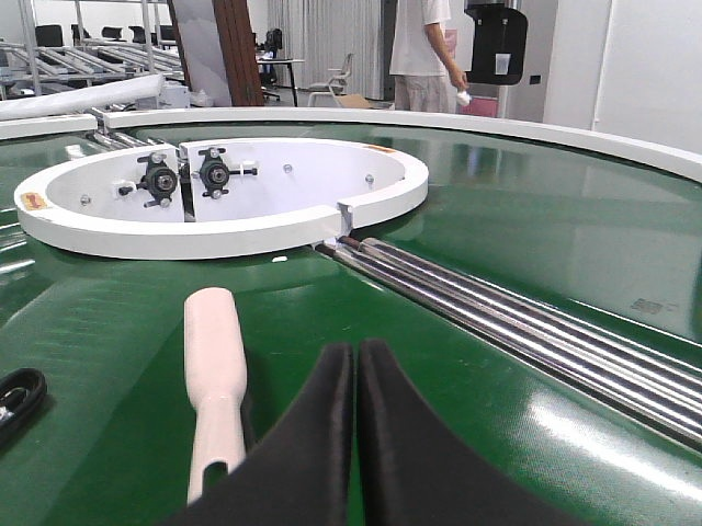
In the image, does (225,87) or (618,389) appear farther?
(225,87)

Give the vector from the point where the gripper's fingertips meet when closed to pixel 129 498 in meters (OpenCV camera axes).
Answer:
(-0.129, 0.117, 0.194)

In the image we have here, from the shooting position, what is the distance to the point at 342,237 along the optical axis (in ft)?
2.325

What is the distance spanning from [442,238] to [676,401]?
1.196 feet

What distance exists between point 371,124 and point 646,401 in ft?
4.414

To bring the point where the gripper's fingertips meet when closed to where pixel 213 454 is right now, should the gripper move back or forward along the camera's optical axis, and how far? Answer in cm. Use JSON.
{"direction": "forward", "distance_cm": 11.5}

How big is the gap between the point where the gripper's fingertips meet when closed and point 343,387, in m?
0.021

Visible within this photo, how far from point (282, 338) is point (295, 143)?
746 mm

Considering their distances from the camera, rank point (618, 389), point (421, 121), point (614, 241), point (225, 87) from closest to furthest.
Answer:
point (618, 389) → point (614, 241) → point (421, 121) → point (225, 87)

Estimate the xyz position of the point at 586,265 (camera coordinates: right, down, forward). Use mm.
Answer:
(274, 25, 642)

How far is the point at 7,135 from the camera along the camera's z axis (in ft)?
4.337

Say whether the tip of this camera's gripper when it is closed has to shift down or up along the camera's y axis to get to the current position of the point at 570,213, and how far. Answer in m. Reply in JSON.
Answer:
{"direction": "up", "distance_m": 0.077}

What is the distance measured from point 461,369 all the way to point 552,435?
0.088 m

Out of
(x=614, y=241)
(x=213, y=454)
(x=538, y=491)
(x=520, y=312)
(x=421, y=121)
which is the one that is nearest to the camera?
(x=213, y=454)

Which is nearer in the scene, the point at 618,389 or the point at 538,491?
the point at 538,491

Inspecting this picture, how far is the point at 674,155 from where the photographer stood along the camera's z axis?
3.506 ft

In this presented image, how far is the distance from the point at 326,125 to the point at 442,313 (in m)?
1.198

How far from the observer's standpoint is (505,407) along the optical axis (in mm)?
392

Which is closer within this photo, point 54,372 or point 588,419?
point 588,419

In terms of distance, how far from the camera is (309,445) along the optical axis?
0.260 ft

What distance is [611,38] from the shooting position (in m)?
3.248

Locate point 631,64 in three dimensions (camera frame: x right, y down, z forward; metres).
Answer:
(1.622, -1.053, 3.200)

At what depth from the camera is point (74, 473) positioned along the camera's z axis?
0.332 metres

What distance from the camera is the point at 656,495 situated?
31.6cm

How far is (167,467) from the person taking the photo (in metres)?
0.337

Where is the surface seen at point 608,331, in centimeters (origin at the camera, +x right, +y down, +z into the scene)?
(23.3, 8.0, 50.1)

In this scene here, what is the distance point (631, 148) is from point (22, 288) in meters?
1.135
